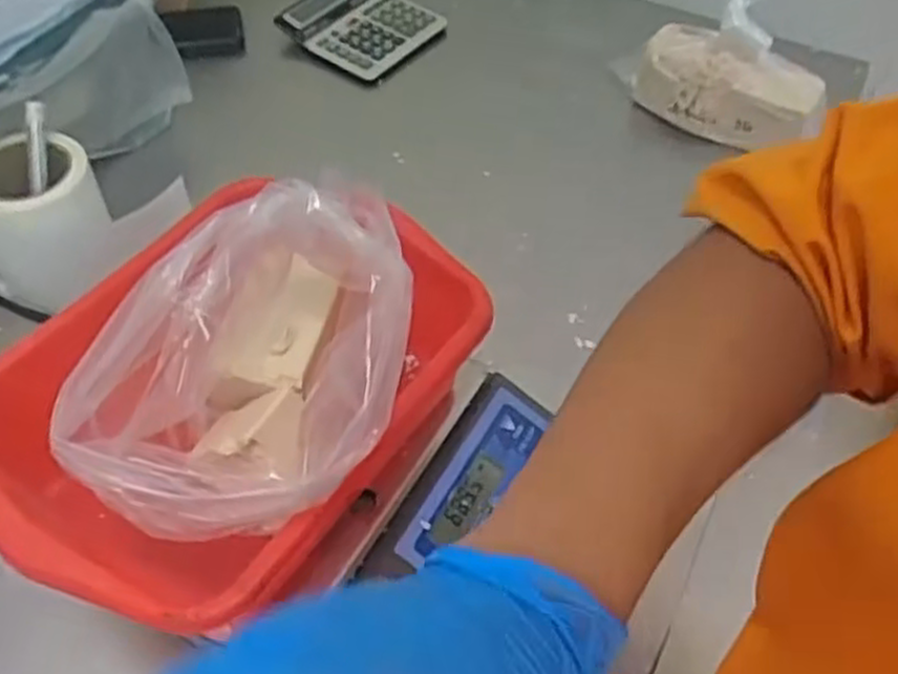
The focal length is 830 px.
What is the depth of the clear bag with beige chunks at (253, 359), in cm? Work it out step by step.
Edge pixels: (385, 204), (118, 514)
Actual size ~ 22.8 cm
Size in pixels = sqrt((385 - 118)**2 + (514 - 204)**2) = 409 px
Distance = focal length * actual size / size in pixels = 830 * 22.8 / 409 = 46.3 cm
